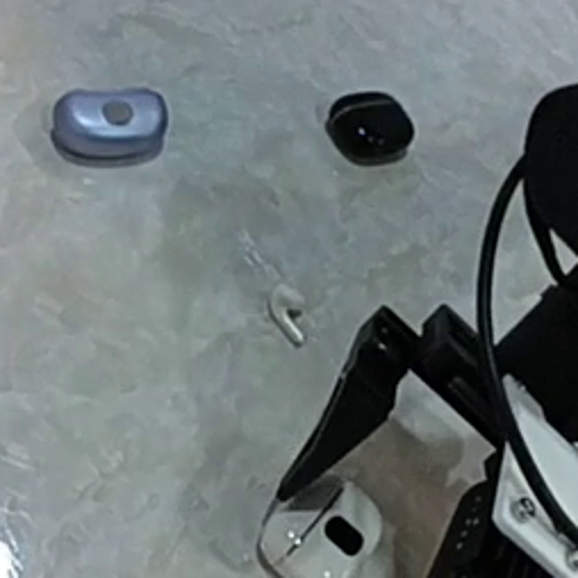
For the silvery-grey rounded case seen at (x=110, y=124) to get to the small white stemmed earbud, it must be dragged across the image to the right.
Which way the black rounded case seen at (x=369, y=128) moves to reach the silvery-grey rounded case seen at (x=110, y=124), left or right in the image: left.
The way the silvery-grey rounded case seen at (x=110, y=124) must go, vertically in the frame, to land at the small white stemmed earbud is down.
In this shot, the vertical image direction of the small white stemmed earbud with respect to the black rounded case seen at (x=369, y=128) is down.
